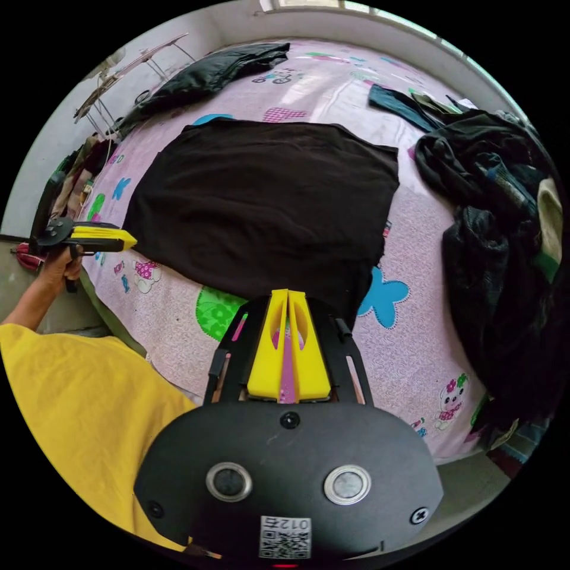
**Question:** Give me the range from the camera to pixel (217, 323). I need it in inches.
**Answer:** roughly 11.4 in

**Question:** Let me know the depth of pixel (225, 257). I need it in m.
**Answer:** roughly 0.285 m

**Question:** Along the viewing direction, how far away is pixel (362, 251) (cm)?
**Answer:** roughly 24.3 cm

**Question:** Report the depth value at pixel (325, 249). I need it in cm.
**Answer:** roughly 25.7 cm

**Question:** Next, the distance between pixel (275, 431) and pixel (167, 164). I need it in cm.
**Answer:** roughly 58.8 cm

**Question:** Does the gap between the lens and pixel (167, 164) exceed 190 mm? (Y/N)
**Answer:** Y

